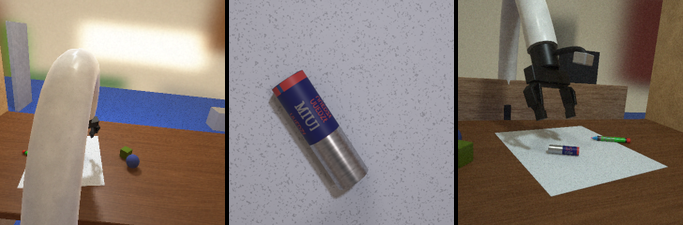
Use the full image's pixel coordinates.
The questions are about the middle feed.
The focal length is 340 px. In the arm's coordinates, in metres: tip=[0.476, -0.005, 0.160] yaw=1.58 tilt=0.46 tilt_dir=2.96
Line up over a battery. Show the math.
Battery: pixel (321, 130)
Going straight down, the gripper lands at: (323, 167)
Offset right in the picture ≈ -0.003 m
Offset up in the picture ≈ 0.025 m
Picture right, in the arm's axes = (cos(yaw), sin(yaw)) = (cos(1.58), sin(1.58)) = (-0.009, 1.000)
Picture up, in the arm's axes = (-sin(yaw), cos(yaw)) = (-1.000, -0.009)
Move = offset right * picture right + offset up * picture up = -0.003 * (-0.009, 1.000) + 0.025 * (-1.000, -0.009) = (-0.025, -0.003) m
New position = tip + move = (0.476, -0.005) + (-0.025, -0.003) = (0.451, -0.008) m
Length of the move = sqrt((-0.025)^2 + (-0.003)^2) = 0.025 m
Lined up before moving (within 0.02 m)? 0.025 >= 0.02, so no
